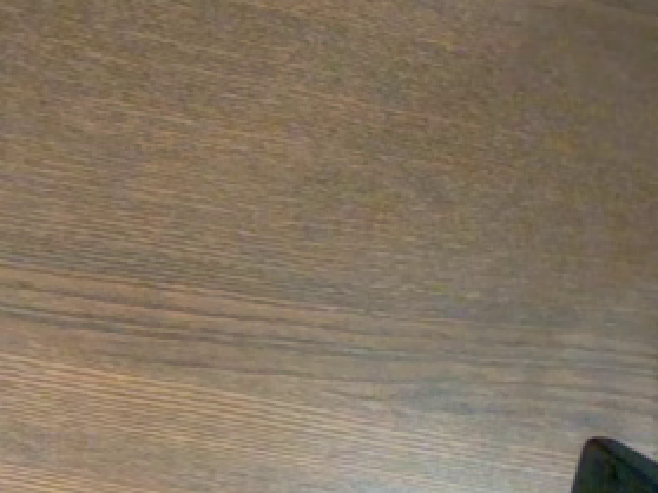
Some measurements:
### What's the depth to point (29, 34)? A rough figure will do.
0.28 m.

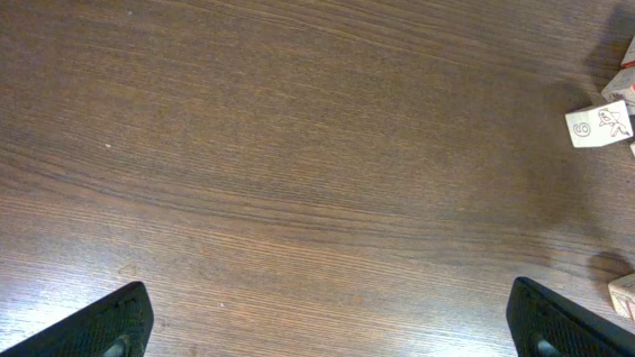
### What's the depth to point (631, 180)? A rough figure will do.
0.31 m.

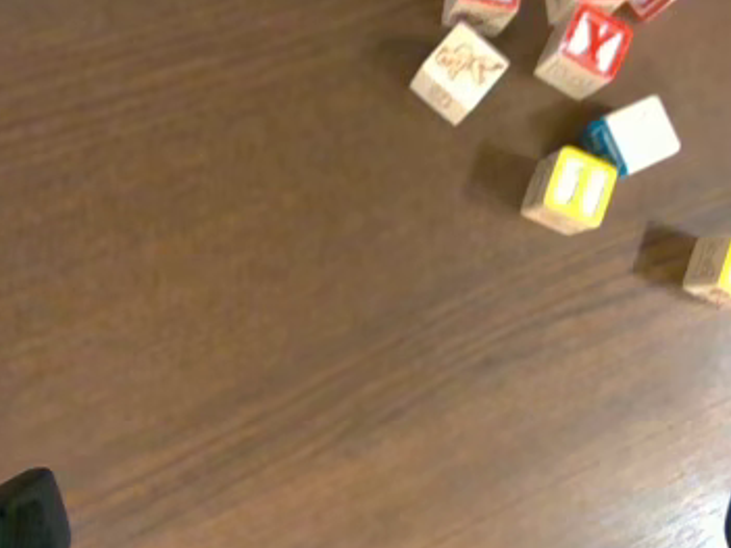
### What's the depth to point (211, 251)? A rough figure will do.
0.32 m.

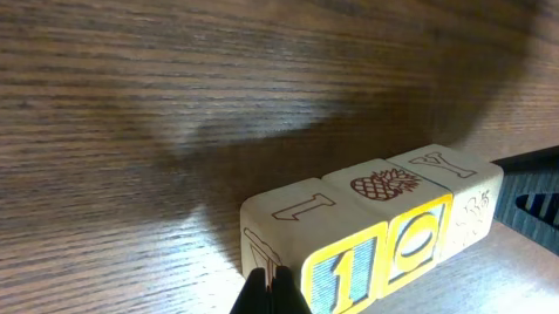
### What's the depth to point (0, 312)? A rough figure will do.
0.08 m.

